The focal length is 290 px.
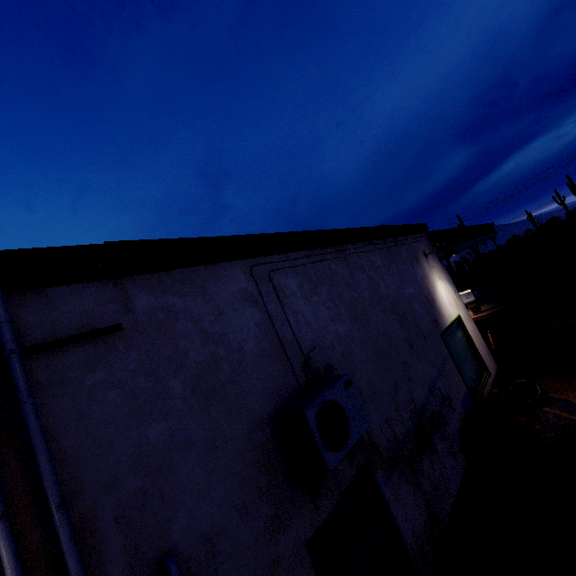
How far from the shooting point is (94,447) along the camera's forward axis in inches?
70.4

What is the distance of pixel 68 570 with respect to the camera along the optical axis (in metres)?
1.46

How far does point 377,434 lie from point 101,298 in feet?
10.9

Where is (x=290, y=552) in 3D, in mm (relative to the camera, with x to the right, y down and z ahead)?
(18, 2117, 2309)

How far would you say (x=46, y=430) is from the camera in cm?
168

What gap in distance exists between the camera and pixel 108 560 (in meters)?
1.64

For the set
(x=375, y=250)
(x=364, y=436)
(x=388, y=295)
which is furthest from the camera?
(x=375, y=250)

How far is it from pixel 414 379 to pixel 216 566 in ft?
12.0

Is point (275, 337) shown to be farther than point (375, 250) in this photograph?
No

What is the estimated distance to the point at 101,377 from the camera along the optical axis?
195 cm

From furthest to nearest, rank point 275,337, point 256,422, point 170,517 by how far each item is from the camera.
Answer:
point 275,337 > point 256,422 > point 170,517

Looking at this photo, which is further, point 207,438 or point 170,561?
point 207,438

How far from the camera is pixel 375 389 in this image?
12.6ft

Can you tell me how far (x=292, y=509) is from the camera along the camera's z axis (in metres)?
2.46

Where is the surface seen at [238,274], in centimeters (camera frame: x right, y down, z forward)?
(-52, -14, 307)

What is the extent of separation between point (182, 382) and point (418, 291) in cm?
533

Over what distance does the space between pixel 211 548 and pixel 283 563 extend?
67 centimetres

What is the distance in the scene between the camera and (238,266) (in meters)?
3.11

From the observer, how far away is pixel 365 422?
2846 mm

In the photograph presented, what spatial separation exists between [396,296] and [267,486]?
155 inches

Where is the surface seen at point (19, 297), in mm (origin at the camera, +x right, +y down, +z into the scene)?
(-1706, 60, 1829)

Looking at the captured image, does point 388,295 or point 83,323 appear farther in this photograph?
point 388,295

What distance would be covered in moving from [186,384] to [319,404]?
45.2 inches
